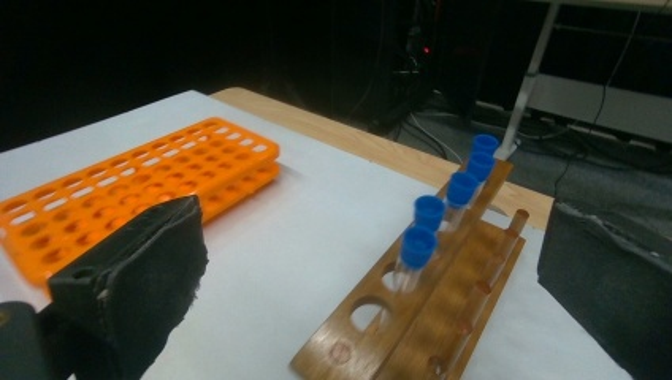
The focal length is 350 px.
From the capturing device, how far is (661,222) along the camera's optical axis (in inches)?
51.21

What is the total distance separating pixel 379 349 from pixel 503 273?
0.570 ft

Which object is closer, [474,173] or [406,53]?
[474,173]

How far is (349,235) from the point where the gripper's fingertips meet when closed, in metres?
0.233

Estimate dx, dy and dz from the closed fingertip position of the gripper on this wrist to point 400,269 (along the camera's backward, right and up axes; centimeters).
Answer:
(-7.1, 2.6, -3.6)

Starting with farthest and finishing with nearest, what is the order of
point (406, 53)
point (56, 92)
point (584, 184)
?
point (406, 53)
point (584, 184)
point (56, 92)

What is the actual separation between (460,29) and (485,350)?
1808 millimetres

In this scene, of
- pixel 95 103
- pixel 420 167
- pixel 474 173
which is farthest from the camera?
pixel 95 103

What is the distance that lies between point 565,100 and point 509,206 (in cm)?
132.3

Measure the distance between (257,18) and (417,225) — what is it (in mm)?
1586

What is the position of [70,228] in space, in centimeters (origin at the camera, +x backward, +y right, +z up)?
(-28.2, -21.9, -3.3)

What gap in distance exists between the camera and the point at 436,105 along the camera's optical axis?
2121 millimetres

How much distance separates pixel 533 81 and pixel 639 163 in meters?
0.713

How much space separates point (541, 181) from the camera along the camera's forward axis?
1.500 metres

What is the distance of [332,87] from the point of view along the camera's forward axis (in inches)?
63.29

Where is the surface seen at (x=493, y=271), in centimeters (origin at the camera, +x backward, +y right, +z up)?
(-22.4, 10.3, -5.4)

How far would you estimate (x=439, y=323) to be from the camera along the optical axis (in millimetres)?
250

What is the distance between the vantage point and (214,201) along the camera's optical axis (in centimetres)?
35.1

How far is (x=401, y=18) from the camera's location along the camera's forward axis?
173.2 centimetres

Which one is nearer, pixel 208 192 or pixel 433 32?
pixel 208 192

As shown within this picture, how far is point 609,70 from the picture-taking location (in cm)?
151.6

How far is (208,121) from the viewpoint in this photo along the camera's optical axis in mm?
434

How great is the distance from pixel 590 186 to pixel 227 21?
169.2cm

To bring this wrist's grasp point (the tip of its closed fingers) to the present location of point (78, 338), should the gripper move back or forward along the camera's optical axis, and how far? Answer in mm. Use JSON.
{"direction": "back", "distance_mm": 55}

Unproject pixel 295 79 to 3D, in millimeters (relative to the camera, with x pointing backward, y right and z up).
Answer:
(-1657, -191, 526)

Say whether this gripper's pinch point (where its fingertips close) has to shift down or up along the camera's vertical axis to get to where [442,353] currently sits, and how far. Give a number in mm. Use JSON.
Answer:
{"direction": "down", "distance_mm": 79}

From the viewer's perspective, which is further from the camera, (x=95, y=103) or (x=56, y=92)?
(x=95, y=103)
